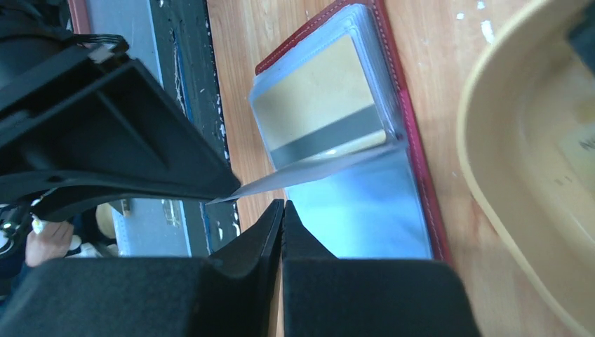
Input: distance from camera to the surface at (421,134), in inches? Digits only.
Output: 5.7
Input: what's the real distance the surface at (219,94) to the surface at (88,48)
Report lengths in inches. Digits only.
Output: 5.2
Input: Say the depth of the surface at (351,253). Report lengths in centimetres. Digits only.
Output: 17.3
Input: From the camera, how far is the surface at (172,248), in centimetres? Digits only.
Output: 42.1
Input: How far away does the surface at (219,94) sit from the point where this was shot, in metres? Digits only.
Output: 0.278
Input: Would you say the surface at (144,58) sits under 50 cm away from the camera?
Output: Yes
